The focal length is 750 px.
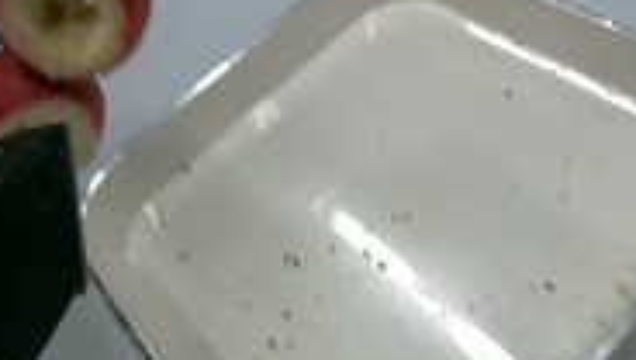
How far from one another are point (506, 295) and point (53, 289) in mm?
127

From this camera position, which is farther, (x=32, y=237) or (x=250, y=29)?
(x=250, y=29)

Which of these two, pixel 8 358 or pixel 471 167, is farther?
pixel 471 167

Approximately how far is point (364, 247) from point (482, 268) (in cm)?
3.3

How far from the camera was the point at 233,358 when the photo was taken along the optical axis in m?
0.204

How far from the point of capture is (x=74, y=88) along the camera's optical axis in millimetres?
154

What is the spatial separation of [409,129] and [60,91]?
10.9 cm

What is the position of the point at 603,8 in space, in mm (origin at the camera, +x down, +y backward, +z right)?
(-55, -233, 91)

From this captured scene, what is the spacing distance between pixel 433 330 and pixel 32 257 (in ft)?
0.409

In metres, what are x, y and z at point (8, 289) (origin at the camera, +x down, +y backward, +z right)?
(0.011, -0.078, -0.031)

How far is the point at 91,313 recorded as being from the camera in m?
0.234

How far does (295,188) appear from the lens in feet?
0.755

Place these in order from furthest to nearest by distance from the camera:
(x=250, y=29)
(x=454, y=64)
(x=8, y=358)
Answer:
(x=250, y=29)
(x=454, y=64)
(x=8, y=358)

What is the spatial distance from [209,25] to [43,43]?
16.0 centimetres

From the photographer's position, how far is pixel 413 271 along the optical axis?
0.655ft

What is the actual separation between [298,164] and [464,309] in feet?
0.239

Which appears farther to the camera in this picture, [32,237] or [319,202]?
[319,202]

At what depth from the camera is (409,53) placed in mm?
247

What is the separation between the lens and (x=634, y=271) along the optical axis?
179mm

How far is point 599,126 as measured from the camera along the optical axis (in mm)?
205

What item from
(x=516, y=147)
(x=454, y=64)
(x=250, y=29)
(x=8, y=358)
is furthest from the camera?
(x=250, y=29)

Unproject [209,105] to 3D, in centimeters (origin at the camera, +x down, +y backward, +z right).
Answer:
(-2.5, -25.1, -3.6)

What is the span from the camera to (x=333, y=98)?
247 mm
